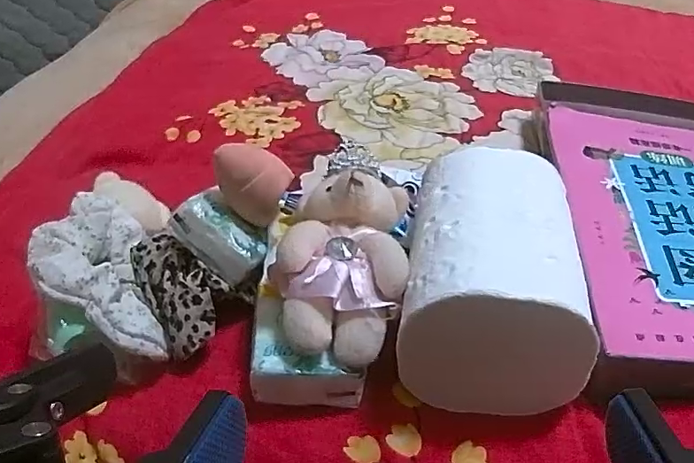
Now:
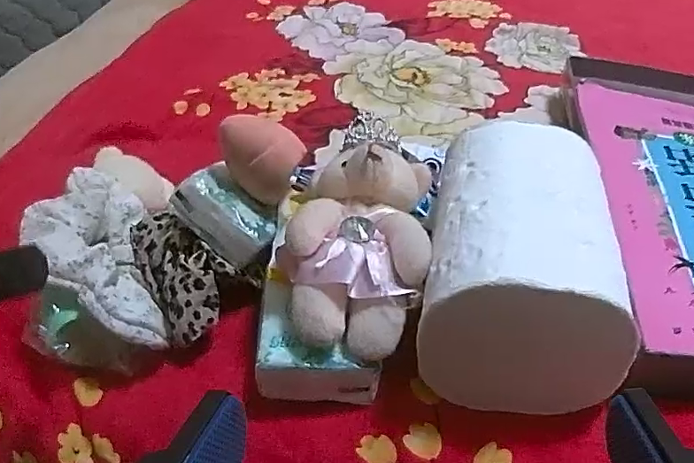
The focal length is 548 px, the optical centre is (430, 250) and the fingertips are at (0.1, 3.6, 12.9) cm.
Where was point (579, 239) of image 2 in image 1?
[544, 254]
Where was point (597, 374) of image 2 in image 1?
[563, 376]
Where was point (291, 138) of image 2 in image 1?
[279, 164]
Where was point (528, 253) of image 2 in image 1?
[496, 268]
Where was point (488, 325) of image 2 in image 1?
[460, 333]
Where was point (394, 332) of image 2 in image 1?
[376, 341]
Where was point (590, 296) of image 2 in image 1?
[552, 305]
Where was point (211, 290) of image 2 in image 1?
[207, 306]
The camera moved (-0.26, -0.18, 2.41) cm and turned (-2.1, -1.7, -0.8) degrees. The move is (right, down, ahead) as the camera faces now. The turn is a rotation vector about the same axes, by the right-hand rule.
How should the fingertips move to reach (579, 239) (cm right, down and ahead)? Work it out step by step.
In image 1: (544, 254)
Lens distortion: too large to triangulate
Estimated depth ≈ 21.4 cm
Right of the camera ≈ 6.0 cm
Down from the camera ≈ -0.4 cm
From the fingertips = (right, down, depth) - fingertips = (6.0, -0.4, 21.4) - (0.1, 3.6, 12.9) = (5.9, -4.0, 8.5) cm
Between the fingers? no
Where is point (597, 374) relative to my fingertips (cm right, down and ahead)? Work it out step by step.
In image 1: (563, 376)
Lens distortion: too large to triangulate
Estimated depth ≈ 21.8 cm
Right of the camera ≈ 7.0 cm
Down from the camera ≈ 5.2 cm
From the fingertips = (right, down, depth) - fingertips = (7.0, 5.2, 21.8) - (0.1, 3.6, 12.9) = (6.9, 1.6, 8.9) cm
Between the fingers? no
